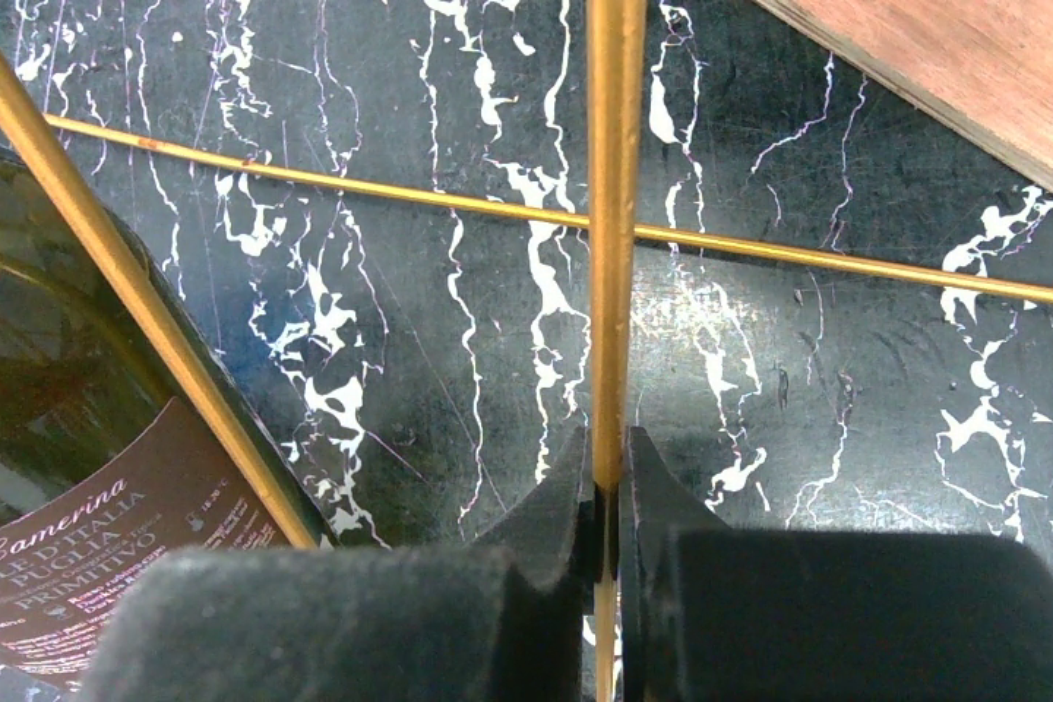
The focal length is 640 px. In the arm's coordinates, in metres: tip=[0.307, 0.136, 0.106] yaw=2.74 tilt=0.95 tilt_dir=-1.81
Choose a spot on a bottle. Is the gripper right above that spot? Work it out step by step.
Bottle: pixel (125, 489)
Spot straight below the gripper: (650, 417)
Offset right in the picture: about -0.077 m
Offset up in the picture: about -0.009 m
Picture right, in the arm's axes = (cos(yaw), sin(yaw)) = (cos(2.74), sin(2.74)) = (-0.920, 0.391)
Picture up, in the arm's axes = (-sin(yaw), cos(yaw)) = (-0.391, -0.920)
Move = offset right * picture right + offset up * picture up = -0.077 * (-0.920, 0.391) + (-0.009) * (-0.391, -0.920) = (0.074, -0.022) m
Target = tip + move = (0.307, 0.136) + (0.074, -0.022) = (0.381, 0.114) m
Length of the move = sqrt(0.074^2 + (-0.022)^2) = 0.077 m
Lined up (within 0.02 m)? 0.077 >= 0.02, so no
